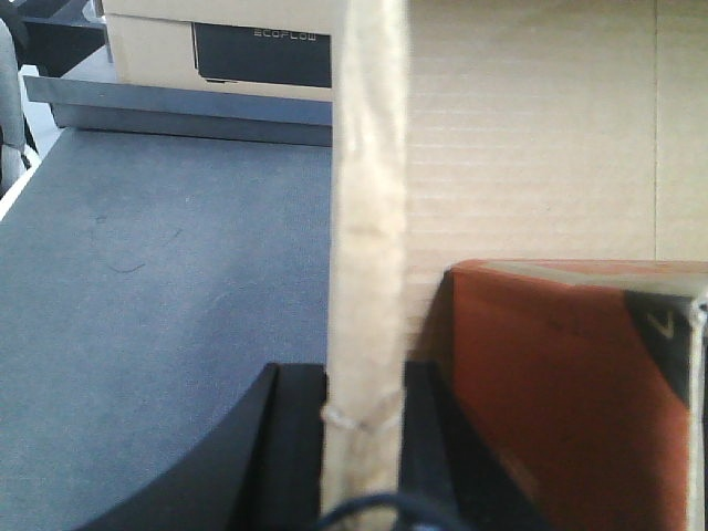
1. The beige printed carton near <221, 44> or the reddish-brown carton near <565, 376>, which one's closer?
the reddish-brown carton
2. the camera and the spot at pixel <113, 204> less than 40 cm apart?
no
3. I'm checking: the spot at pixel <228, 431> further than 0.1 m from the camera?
no
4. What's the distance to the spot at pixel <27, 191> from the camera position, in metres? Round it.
0.72 m
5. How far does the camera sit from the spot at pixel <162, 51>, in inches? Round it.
30 in
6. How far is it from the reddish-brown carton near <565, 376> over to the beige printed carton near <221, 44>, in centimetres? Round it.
74 cm
